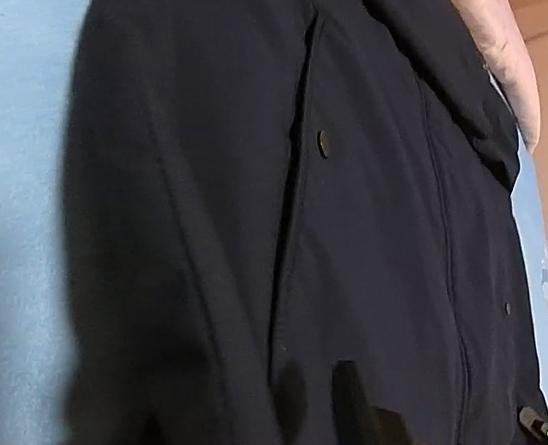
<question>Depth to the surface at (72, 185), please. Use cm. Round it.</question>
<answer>11</answer>
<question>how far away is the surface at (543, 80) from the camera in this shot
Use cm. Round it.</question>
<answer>153</answer>
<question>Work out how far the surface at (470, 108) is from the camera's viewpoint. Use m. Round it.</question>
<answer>0.41</answer>
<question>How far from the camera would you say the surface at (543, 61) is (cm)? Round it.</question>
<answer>155</answer>
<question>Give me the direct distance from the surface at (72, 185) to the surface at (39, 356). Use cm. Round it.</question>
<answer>5</answer>
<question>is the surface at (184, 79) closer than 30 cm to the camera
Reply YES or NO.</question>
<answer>YES</answer>
